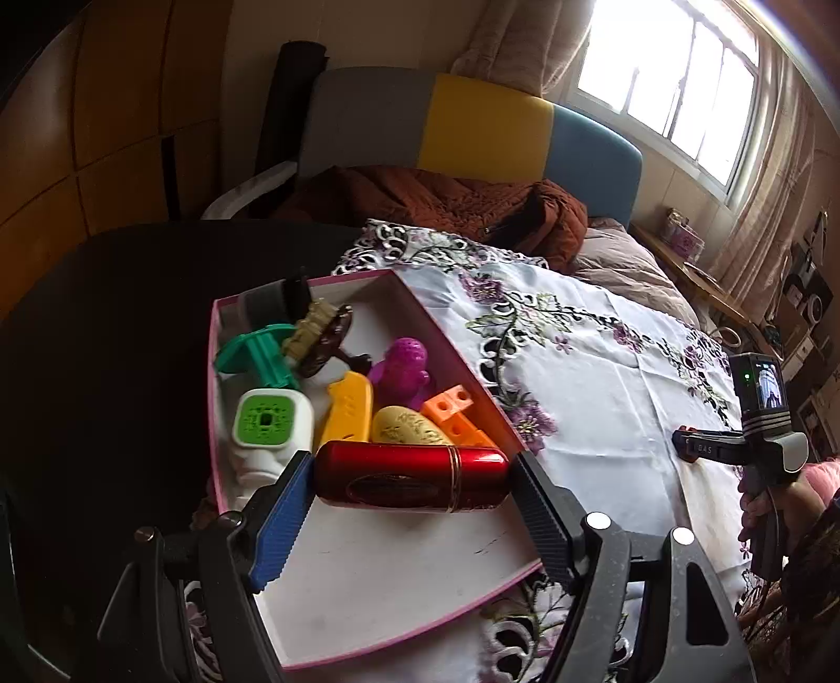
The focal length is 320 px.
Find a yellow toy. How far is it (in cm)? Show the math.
Location: (346, 409)
Edge pixels: (328, 408), (371, 414)
Size in pixels = √((371 − 328)² + (414 − 408)²) = 43 px
Real size ≈ 2.9 cm
Distance from the camera = focal length × real size / size in pixels = 320 × 2.9 / 43 = 21.6 cm
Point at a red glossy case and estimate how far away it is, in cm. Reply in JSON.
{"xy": [412, 476], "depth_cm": 10.4}
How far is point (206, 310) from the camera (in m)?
0.298
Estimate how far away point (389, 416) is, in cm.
20.9
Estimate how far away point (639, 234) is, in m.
1.010
